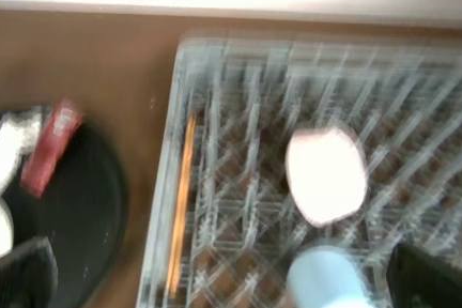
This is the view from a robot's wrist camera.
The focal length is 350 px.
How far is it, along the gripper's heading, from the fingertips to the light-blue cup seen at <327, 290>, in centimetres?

15.8

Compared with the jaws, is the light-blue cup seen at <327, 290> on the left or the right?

right

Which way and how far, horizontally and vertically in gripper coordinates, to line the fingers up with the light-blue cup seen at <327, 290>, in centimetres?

10.2 to the right, 19.6 down

